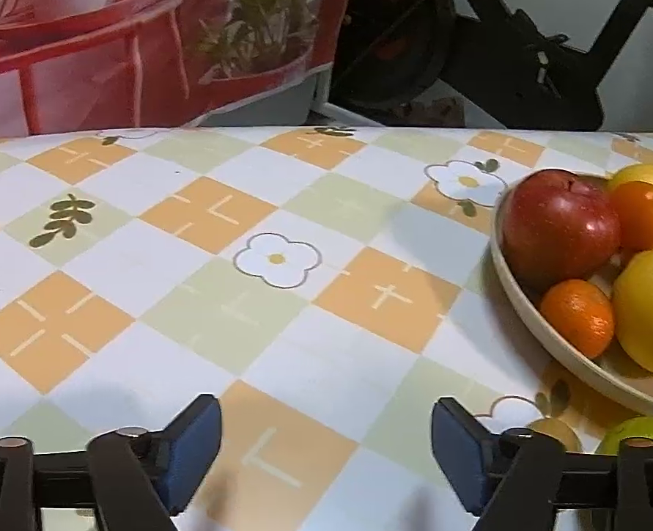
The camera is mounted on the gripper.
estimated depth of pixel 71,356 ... 20.5 cm
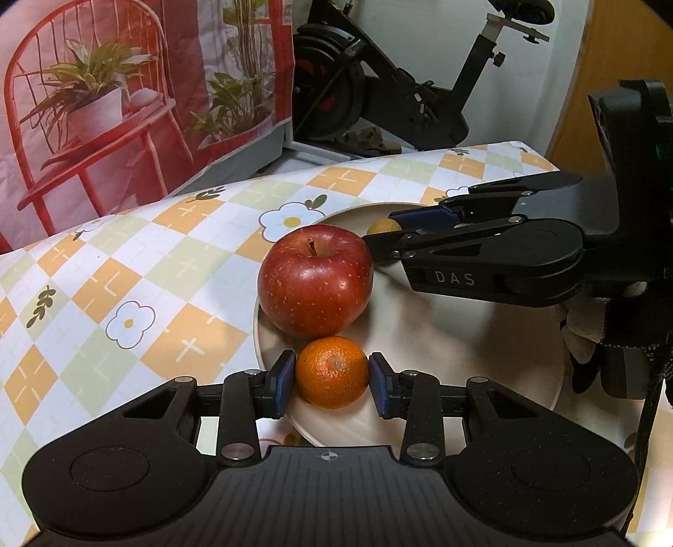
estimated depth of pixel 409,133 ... 104.1 cm
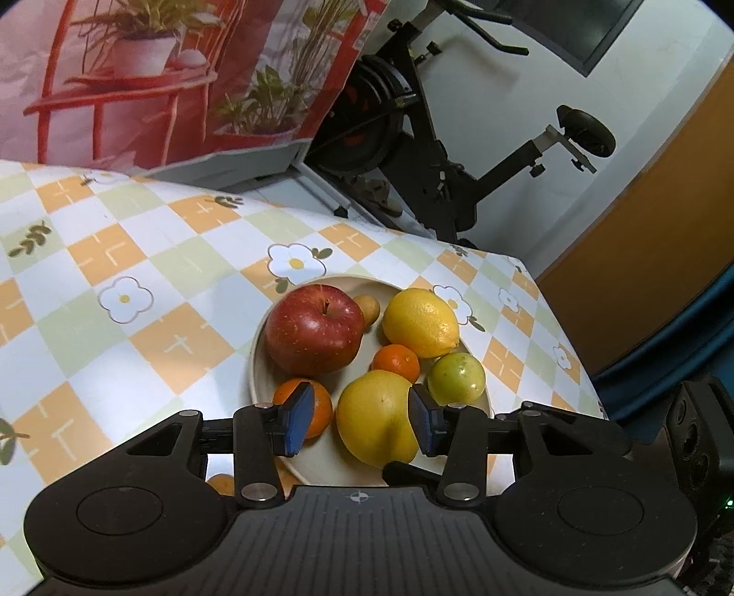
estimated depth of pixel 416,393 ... 13.9 cm
